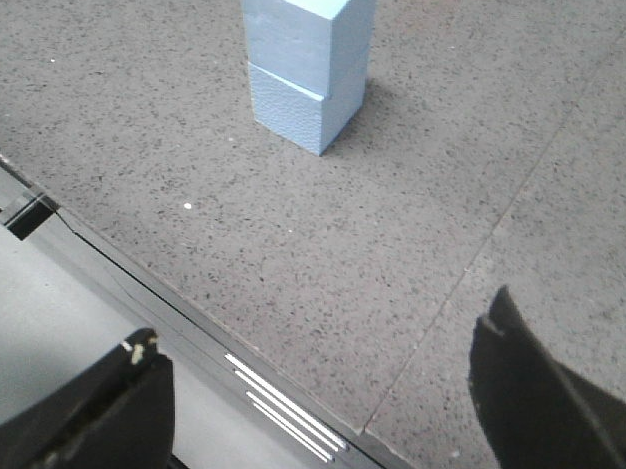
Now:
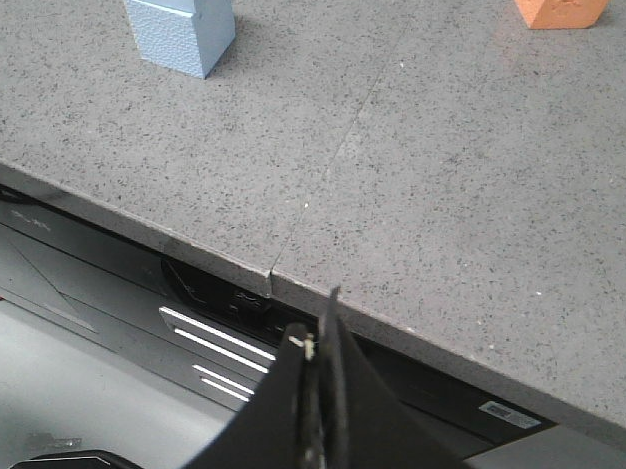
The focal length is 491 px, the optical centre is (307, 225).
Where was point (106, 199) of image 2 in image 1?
[193, 296]
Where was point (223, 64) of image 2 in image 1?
[343, 139]
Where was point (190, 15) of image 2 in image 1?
[320, 98]
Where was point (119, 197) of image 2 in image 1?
[207, 296]
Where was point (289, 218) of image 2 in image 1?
[394, 360]
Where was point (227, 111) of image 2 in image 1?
[339, 202]
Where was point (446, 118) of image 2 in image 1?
[604, 254]
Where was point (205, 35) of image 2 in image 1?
[330, 114]
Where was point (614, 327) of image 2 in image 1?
out of view
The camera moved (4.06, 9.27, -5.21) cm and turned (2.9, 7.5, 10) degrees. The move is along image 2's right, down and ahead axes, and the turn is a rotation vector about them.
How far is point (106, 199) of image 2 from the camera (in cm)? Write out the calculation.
Match in image 1: (193, 296)
Lens distortion: small
Corrected for the turn = (193, 296) rotated by (-2.9, -7.5, -10) degrees = (139, 350)
Parallax in y = 350 − 199 = 151 px
Pixels from centre = 350 − 225 = 125 px
Depth = (focal length × move down − pixels from centre × move ahead) / parallax = (491 × 9.27 − 125 × (-5.21)) / 151 = (4551.57 − (-651.25)) / 151 = 5202.82 / 151 = 34.5 cm
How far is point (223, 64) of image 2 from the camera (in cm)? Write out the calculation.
Match in image 1: (343, 139)
Lens distortion: small
Corrected for the turn = (343, 139) rotated by (-2.9, -7.5, -10) degrees = (266, 165)
Parallax in y = 165 − 64 = 101 px
Pixels from centre = 165 − 225 = -60 px
Depth = (focal length × move down − pixels from centre × move ahead) / parallax = (491 × 9.27 − (-60) × (-5.21)) / 101 = (4551.57 − 312.6) / 101 = 4238.97 / 101 = 42.0 cm
